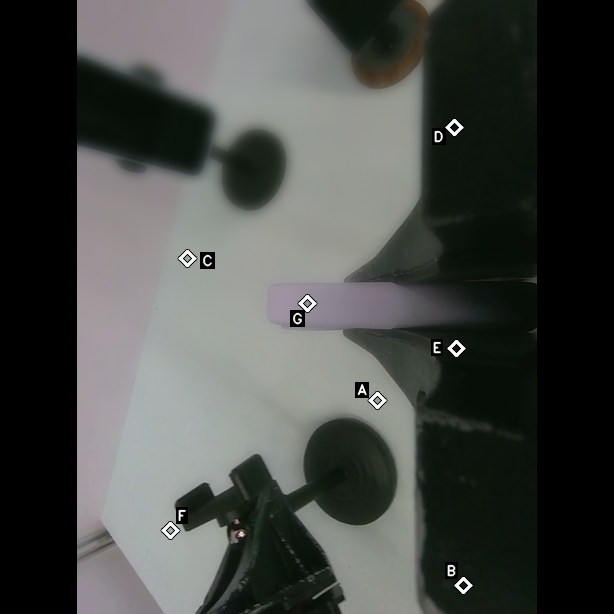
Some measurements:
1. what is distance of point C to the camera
Approximately 61.0 cm.
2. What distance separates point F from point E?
71.2 cm
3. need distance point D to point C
About 61.8 cm apart.
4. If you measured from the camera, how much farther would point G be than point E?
By about 4.3 cm.
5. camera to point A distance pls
About 41.5 cm from the camera.
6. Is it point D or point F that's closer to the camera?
That's point D.
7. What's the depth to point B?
It's 3.2 cm away.
